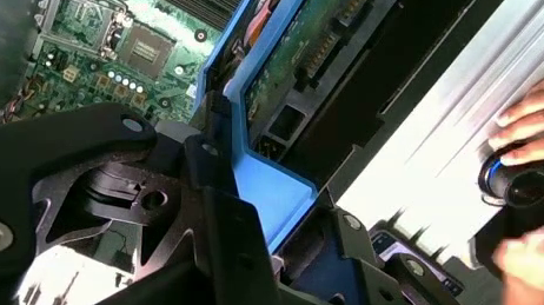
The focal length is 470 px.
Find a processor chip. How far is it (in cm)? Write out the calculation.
Position in the image: (145, 53)
Edges: (125, 41), (166, 61)
Apparent size = sqrt((166 - 125)^2 + (61 - 41)^2) = 46 px
Physical size ≈ 4.1 cm
Distance = focal length * physical size / apparent size = 470 * 4.1 / 46 = 41.9 cm
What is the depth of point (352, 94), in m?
0.13
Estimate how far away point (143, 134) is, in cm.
10.9
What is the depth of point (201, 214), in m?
0.09
